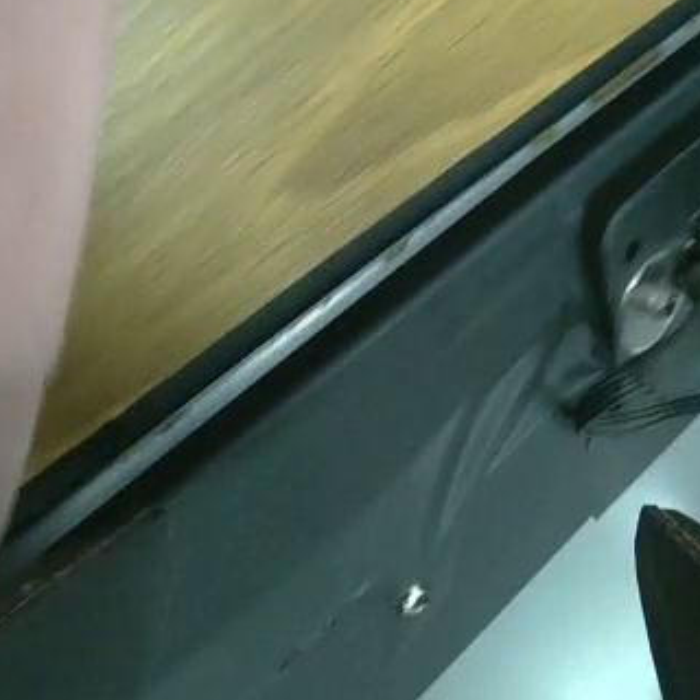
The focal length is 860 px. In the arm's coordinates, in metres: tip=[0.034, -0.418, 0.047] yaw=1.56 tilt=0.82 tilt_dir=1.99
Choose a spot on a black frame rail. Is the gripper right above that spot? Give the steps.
Black frame rail: pixel (386, 464)
Where the gripper would land: (280, 442)
Error right in the picture ≈ 0.027 m
Error up in the picture ≈ -0.019 m
Picture right, in the arm's axes = (cos(yaw), sin(yaw)) = (cos(1.56), sin(1.56)) = (0.011, 1.000)
Picture up, in the arm's axes = (-sin(yaw), cos(yaw)) = (-1.000, 0.011)
Move = error right * picture right + error up * picture up = 0.027 * (0.011, 1.000) + (-0.019) * (-1.000, 0.011) = (0.019, 0.027) m
New position = tip + move = (0.034, -0.418) + (0.019, 0.027) = (0.053, -0.391) m
Length of the move = sqrt(0.019^2 + 0.027^2) = 0.033 m
Lined up (within 0.02 m)? 0.033 >= 0.02, so no
